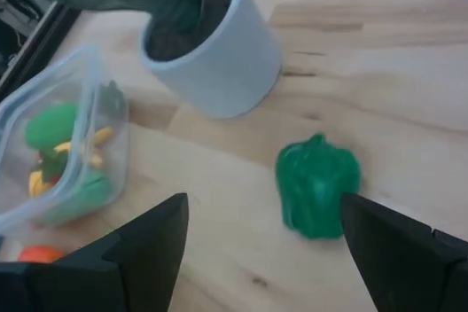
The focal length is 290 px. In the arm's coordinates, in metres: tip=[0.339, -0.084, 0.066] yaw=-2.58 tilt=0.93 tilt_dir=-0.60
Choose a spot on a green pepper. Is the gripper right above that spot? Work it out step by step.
Green pepper: pixel (318, 169)
Going straight down, the gripper lands at: (309, 233)
Gap right in the picture ≈ 0.013 m
Gap up in the picture ≈ 0.027 m
Picture right, in the arm's axes = (cos(yaw), sin(yaw)) = (cos(-2.58), sin(-2.58)) = (-0.846, -0.533)
Picture up, in the arm's axes = (-sin(yaw), cos(yaw)) = (0.533, -0.846)
Move = gap right × picture right + gap up × picture up = 0.013 × (-0.846, -0.533) + 0.027 × (0.533, -0.846) = (0.003, -0.030) m
Target = tip + move = (0.339, -0.084) + (0.003, -0.030) = (0.342, -0.114) m
Distance to move = √(0.003² + (-0.030)²) = 0.030 m
Lined up (within 0.02 m)? 0.030 ≥ 0.02, so no
